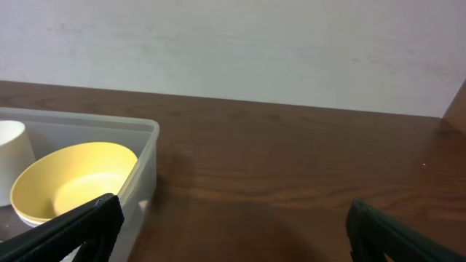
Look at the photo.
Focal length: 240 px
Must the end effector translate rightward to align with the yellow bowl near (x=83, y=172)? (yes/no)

no

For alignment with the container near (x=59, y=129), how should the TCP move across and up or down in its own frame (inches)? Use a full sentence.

To center the container near (x=59, y=129) on the tool axis, the gripper moves 8.6 inches left and 2.0 inches down.

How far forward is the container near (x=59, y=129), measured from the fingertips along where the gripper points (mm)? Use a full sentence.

The along-axis distance from the fingertips to the container near (x=59, y=129) works out to 197 millimetres.

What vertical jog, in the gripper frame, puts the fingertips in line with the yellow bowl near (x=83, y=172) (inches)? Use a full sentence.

The gripper's vertical error to the yellow bowl near (x=83, y=172), expressed in its own frame, is 3.8 inches down.

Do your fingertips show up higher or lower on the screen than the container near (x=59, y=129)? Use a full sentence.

The fingertips are lower in the frame.

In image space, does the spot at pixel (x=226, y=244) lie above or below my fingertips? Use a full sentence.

The spot at pixel (x=226, y=244) appears below the fingertips in the picture.

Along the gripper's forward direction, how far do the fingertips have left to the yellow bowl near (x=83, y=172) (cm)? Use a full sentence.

Depth-wise, along the approach, the yellow bowl near (x=83, y=172) lies in front of the fingers by 16.9 centimetres.

